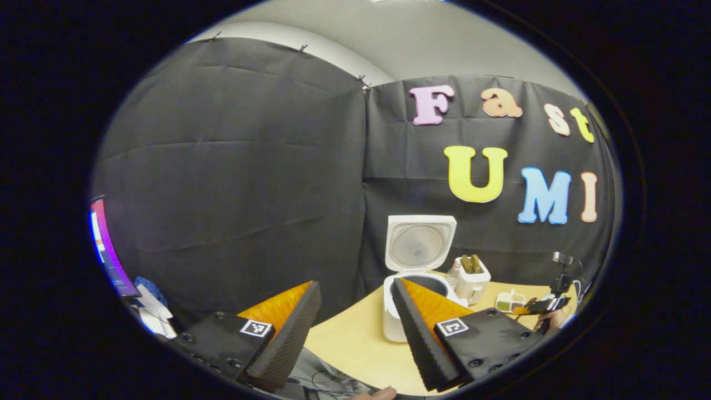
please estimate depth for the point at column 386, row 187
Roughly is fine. 1139 mm
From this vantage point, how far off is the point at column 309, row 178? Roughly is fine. 871 mm
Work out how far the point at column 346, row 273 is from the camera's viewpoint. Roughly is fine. 1132 mm
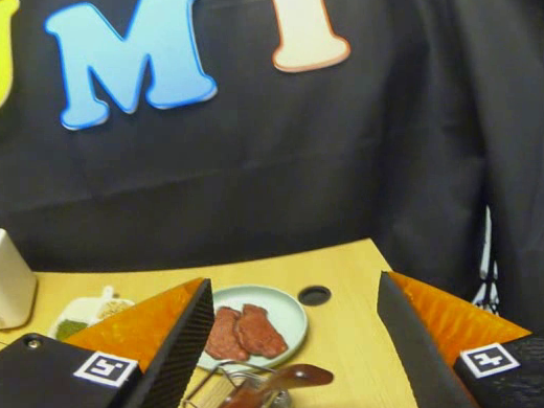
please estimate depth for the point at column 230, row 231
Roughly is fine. 751 mm
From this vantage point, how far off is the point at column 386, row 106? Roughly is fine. 661 mm
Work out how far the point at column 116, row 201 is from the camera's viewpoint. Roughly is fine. 695 mm
